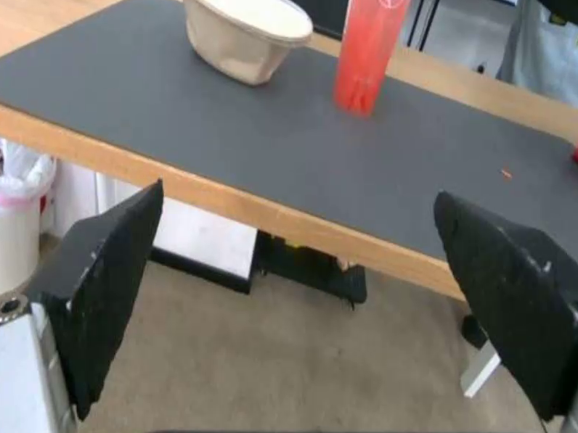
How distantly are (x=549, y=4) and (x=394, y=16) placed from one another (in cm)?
104.2

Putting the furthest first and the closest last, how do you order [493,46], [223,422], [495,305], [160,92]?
[493,46]
[223,422]
[160,92]
[495,305]

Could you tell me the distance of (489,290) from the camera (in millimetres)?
101

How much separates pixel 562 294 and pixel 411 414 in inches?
46.79

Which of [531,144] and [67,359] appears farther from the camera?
[531,144]

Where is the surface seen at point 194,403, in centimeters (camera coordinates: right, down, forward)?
(-25.7, 37.9, 95.6)

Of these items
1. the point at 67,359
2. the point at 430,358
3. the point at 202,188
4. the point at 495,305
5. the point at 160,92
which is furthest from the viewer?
the point at 430,358

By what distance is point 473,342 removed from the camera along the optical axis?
1.399m

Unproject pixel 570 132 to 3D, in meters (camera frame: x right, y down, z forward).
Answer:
(0.532, -0.121, 0.696)

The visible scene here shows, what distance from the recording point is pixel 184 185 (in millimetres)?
283

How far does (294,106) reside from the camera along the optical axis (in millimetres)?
423

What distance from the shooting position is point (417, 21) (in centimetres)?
259.9

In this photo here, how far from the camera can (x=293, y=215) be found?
11.36 inches

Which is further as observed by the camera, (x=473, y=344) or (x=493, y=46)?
(x=493, y=46)

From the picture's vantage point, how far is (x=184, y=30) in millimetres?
485

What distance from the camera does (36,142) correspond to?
0.893 feet

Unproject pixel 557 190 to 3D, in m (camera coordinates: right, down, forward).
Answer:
(0.342, -0.026, 0.470)

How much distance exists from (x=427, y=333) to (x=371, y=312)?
0.723ft

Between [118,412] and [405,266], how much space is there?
856 mm

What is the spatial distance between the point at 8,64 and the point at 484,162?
21.05 inches

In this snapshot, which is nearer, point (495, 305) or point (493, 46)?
point (495, 305)

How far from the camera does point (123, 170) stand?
28.1cm

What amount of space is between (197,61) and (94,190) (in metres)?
0.816
